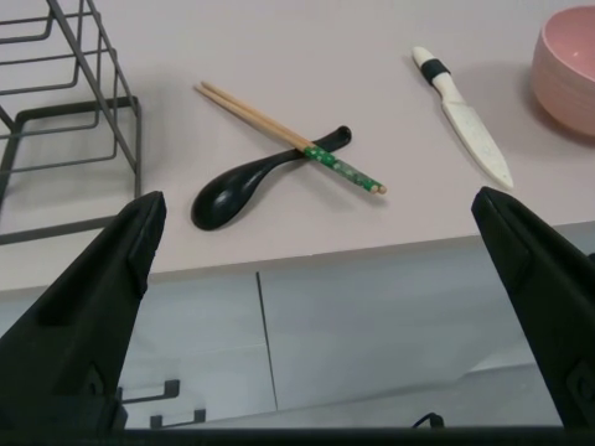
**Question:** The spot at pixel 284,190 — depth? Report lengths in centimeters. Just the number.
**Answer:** 33.1

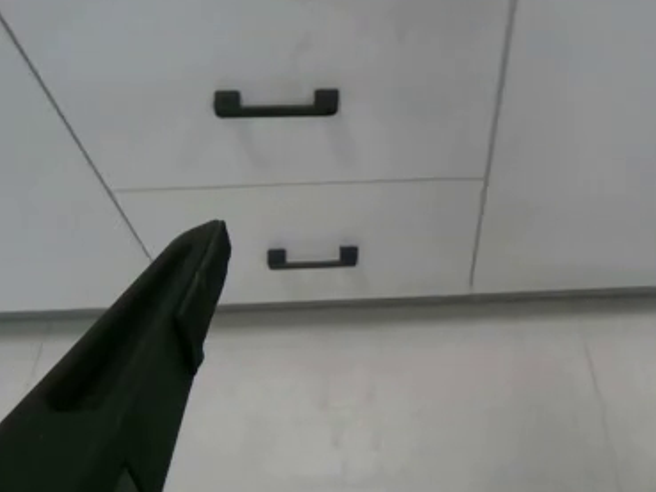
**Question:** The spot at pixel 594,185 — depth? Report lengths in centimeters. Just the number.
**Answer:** 54.8

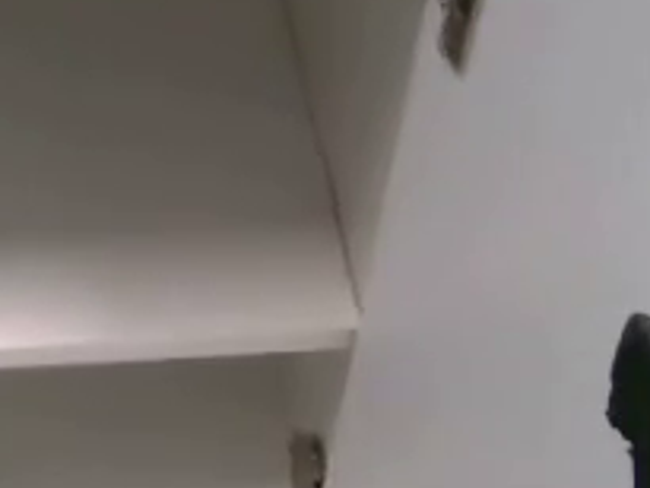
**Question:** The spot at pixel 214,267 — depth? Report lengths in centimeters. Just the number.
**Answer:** 58.6

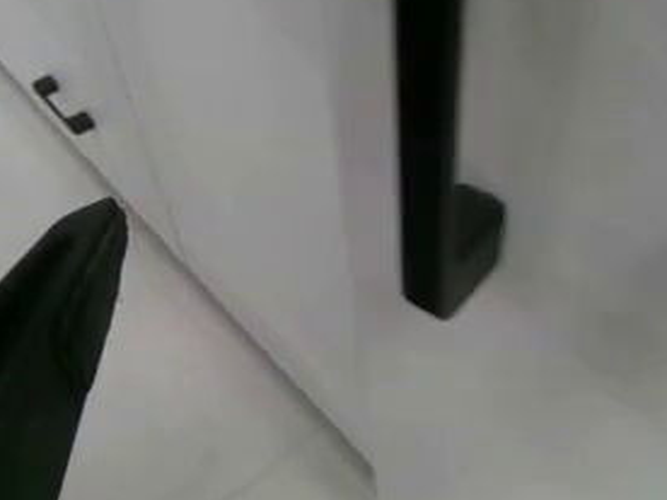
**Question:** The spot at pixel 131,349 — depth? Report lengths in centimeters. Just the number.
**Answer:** 83.5

